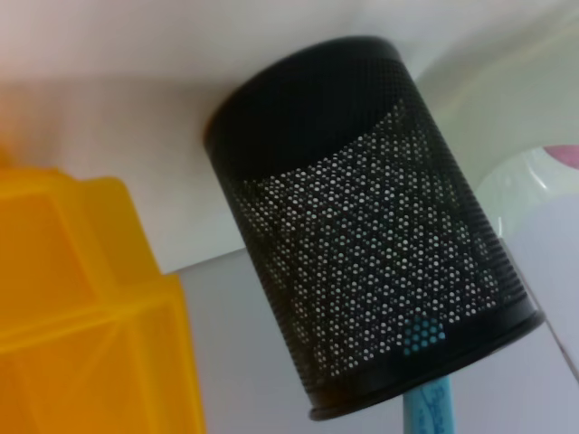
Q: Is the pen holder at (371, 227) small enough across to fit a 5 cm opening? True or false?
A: false
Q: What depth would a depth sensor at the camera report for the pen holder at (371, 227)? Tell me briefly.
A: Estimated at 15.9 cm.
